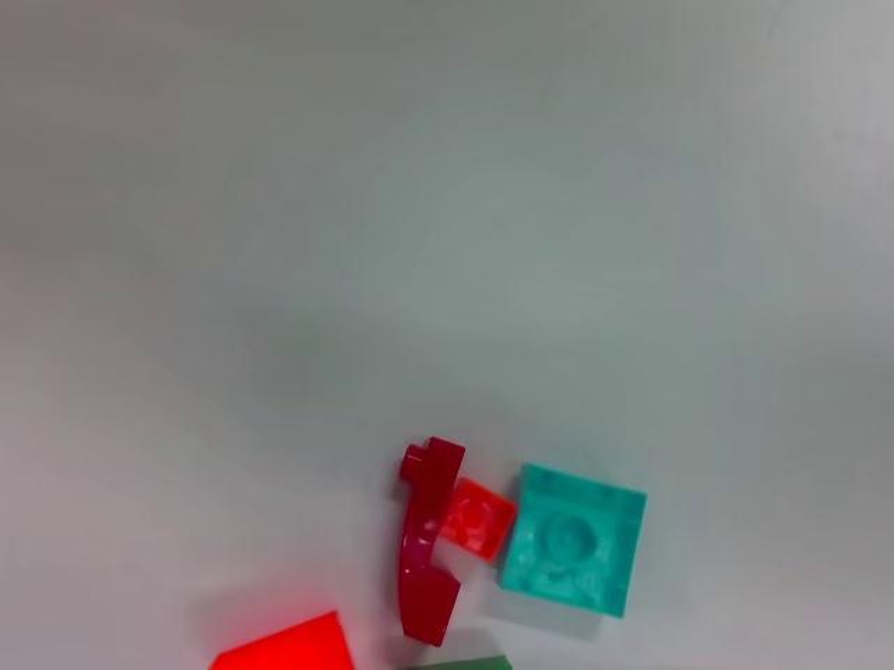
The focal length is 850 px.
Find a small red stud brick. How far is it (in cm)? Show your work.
Location: (472, 521)
Edges: (462, 547), (491, 490)
Apparent span = √((491 - 462)² + (547 - 490)²) = 64 px
Actual span ≈ 1.6 cm
Depth = focal length · actual span / apparent span = 850 · 1.6 / 64 = 21.2 cm
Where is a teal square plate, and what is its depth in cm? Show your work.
Location: (574, 538)
Edges: (557, 603), (586, 479)
Apparent span = √((586 - 557)² + (603 - 479)²) = 127 px
Actual span ≈ 3.2 cm
Depth = focal length · actual span / apparent span = 850 · 3.2 / 127 = 21.4 cm
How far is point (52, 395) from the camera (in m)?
0.217
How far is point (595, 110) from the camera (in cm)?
24.4
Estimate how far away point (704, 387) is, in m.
0.236
